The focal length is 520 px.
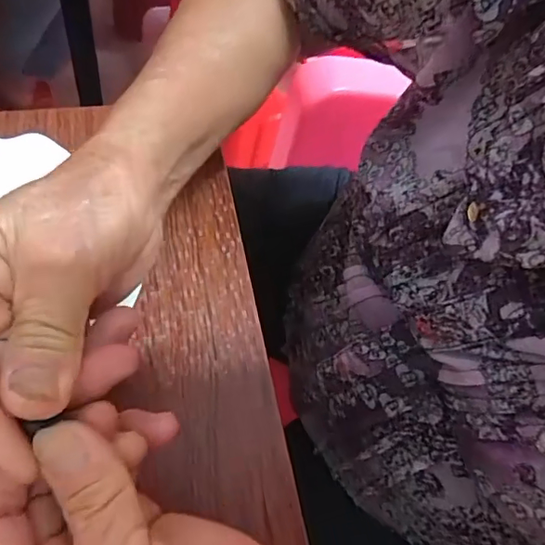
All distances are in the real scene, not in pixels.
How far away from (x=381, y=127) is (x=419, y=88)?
0.036 metres

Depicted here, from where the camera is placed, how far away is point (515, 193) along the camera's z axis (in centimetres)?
21.4

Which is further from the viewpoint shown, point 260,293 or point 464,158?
point 260,293

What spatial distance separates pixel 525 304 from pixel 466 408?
63 millimetres

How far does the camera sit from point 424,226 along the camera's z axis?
25.7cm

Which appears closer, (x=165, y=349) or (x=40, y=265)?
(x=40, y=265)

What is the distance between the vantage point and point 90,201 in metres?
0.172

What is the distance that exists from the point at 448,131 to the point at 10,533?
24.1 cm

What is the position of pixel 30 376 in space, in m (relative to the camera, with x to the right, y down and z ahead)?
(-0.075, 0.032, 0.155)

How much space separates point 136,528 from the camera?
151 millimetres

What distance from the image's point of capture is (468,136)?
244 mm

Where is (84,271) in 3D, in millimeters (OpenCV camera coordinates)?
(-62, 0, 164)

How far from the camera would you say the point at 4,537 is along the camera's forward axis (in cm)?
15.3

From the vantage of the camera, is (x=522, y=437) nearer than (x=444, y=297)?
Yes

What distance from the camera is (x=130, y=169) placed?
0.617 feet

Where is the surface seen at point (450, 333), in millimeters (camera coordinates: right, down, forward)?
(82, 28, 256)

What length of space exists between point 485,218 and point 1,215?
0.617 ft

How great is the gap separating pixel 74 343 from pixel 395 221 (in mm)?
170

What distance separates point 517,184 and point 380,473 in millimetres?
196

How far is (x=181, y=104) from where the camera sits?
225mm

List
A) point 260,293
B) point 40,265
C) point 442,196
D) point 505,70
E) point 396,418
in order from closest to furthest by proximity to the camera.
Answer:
point 40,265 < point 505,70 < point 442,196 < point 396,418 < point 260,293

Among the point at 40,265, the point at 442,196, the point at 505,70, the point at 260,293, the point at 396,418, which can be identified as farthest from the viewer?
the point at 260,293

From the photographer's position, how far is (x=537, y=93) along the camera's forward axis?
7.86 inches
